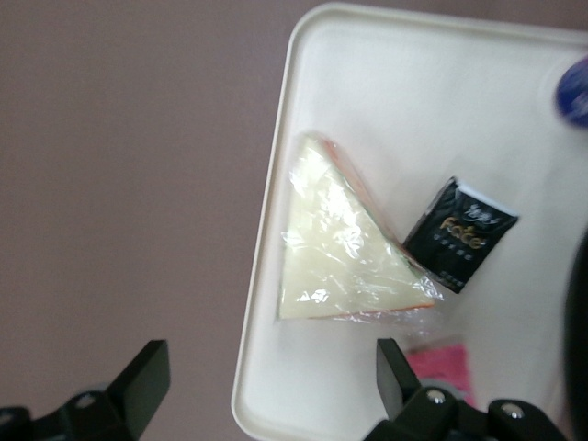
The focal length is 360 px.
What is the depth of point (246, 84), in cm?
29.1
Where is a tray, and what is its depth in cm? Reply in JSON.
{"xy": [427, 98], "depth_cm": 26.8}
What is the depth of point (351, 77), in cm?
27.4
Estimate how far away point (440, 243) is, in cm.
25.4
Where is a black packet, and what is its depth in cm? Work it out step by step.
Pixel: (462, 224)
Edges: (427, 269), (485, 197)
Apparent span = sqrt((485 - 427)^2 + (269 - 197)^2) = 92 px
Physical span: about 6.5 cm
Distance from the camera = focal length * physical span / apparent span = 360 * 6.5 / 92 = 25.4 cm
